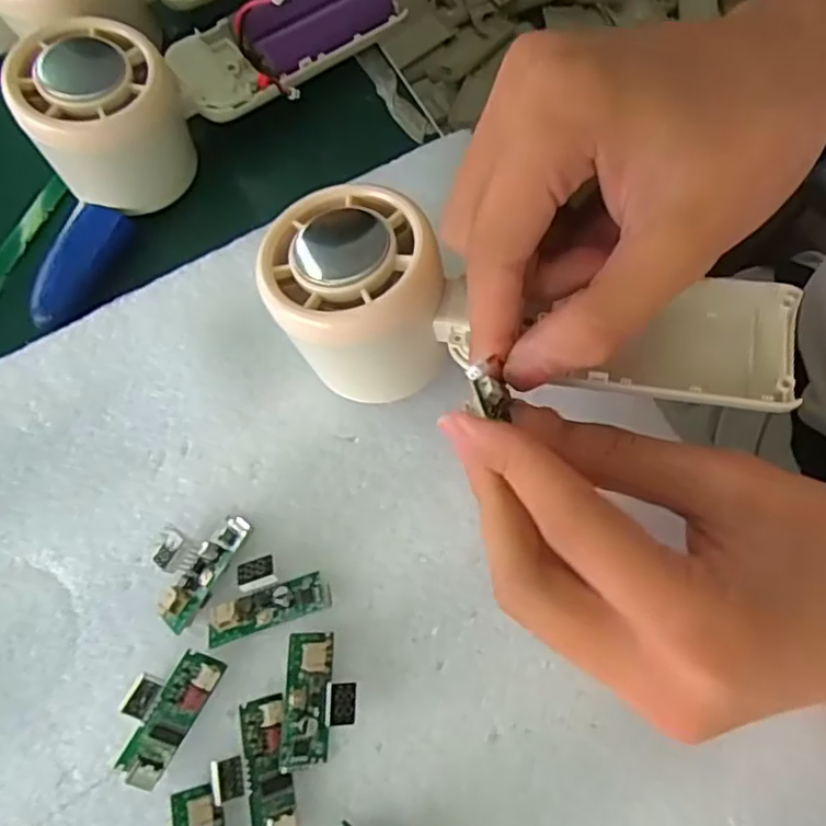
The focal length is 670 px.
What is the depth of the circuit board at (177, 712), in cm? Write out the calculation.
Edge pixels: (208, 654), (128, 784)
Physical span ≈ 4.8 cm
Span in the image = sqrt((208 - 128)^2 + (784 - 654)^2) = 153 px
Depth = focal length * physical span / span in the image = 670 * 4.8 / 153 = 21.0 cm
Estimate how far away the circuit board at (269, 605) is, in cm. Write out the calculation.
Edge pixels: (208, 628), (328, 584)
Physical span ≈ 4.2 cm
Span in the image = sqrt((328 - 208)^2 + (628 - 584)^2) = 128 px
Depth = focal length * physical span / span in the image = 670 * 4.2 / 128 = 22.0 cm
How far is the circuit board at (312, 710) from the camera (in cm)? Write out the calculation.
Edge pixels: (322, 632), (313, 765)
Physical span ≈ 4.1 cm
Span in the image = sqrt((322 - 313)^2 + (765 - 632)^2) = 133 px
Depth = focal length * physical span / span in the image = 670 * 4.1 / 133 = 20.7 cm
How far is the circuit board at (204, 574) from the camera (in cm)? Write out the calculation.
Edge pixels: (243, 517), (172, 631)
Physical span ≈ 4.5 cm
Span in the image = sqrt((243 - 172)^2 + (631 - 517)^2) = 134 px
Depth = focal length * physical span / span in the image = 670 * 4.5 / 134 = 22.5 cm
